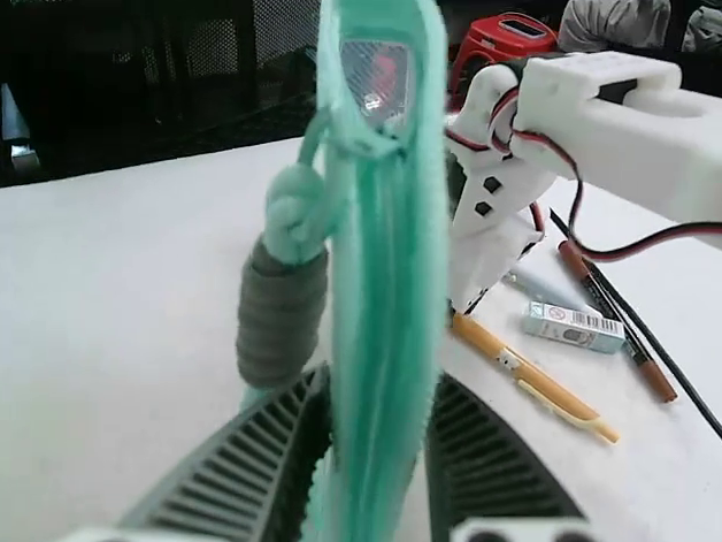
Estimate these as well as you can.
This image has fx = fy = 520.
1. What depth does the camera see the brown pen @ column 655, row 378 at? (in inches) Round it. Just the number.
12
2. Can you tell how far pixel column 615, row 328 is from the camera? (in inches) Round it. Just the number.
13
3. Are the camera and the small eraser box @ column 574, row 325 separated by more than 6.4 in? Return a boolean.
true
